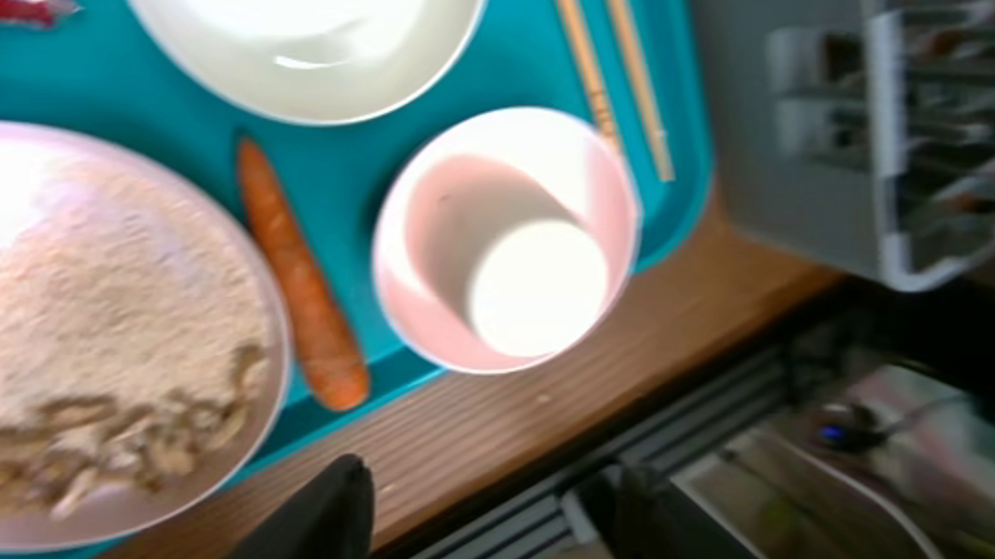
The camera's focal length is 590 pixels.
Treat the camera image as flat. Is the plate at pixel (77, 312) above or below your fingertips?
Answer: above
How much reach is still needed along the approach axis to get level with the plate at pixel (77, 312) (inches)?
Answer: 5.3 in
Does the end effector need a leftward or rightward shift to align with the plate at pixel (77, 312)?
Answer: left
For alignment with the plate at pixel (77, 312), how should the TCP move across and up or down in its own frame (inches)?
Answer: 6.7 in to the left / 1.8 in down
